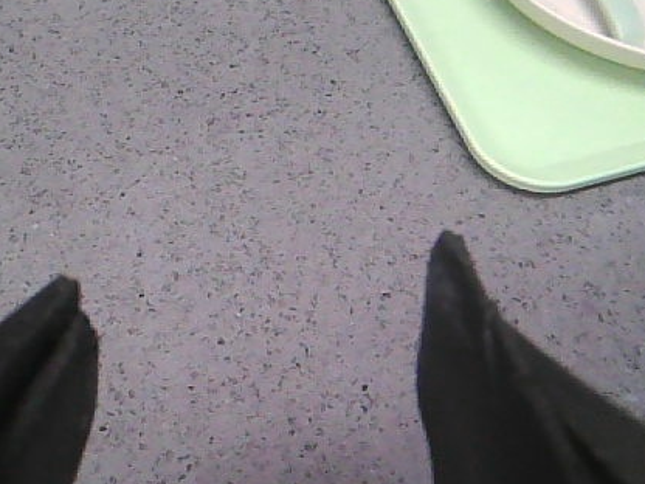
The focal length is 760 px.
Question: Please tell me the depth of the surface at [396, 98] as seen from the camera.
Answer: 38.3 cm

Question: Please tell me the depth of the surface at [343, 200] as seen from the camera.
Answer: 35.1 cm

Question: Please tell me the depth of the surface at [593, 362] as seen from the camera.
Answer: 32.1 cm

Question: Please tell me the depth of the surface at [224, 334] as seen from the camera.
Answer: 31.6 cm

